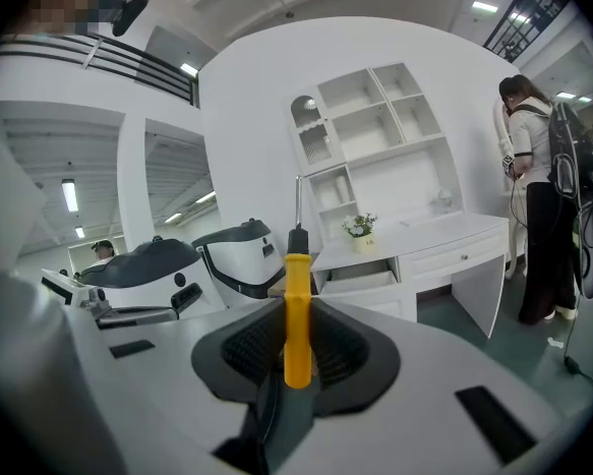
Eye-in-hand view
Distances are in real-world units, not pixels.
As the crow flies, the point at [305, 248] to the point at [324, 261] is 67 cm.
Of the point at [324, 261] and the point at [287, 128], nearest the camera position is the point at [324, 261].
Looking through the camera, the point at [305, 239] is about 12 cm away.
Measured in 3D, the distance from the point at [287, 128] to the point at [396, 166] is 96 cm.
